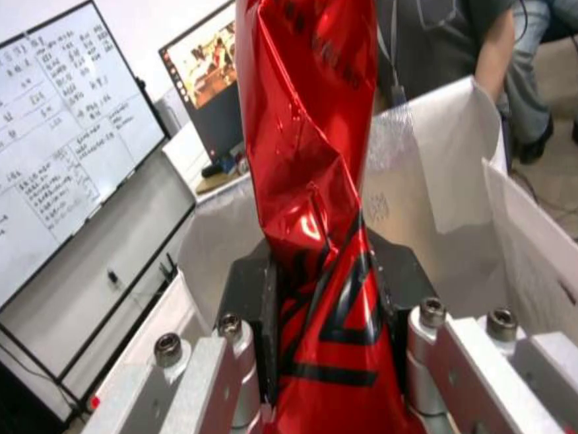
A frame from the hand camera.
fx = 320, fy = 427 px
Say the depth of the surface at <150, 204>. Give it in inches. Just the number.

109.8

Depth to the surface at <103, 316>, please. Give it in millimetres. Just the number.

2415

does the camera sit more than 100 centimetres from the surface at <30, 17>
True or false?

true

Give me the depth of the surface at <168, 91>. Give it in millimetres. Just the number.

2776

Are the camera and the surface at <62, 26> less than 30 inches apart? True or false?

false

